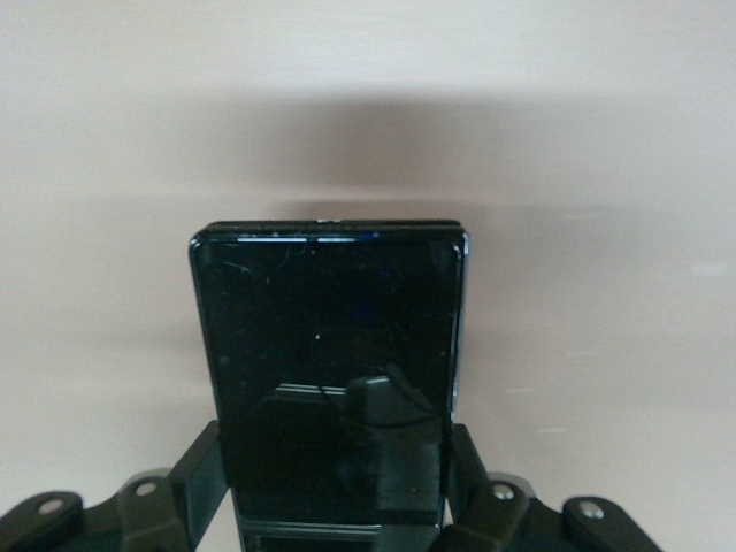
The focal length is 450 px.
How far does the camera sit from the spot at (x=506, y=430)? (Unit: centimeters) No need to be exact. 21 centimeters.
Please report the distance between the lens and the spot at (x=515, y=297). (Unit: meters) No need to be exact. 0.19 meters.
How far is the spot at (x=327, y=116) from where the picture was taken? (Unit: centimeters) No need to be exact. 16 centimeters.
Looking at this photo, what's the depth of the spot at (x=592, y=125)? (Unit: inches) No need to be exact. 6 inches.
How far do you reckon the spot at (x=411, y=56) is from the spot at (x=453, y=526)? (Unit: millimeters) 142 millimeters.
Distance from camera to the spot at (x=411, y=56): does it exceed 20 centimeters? No.
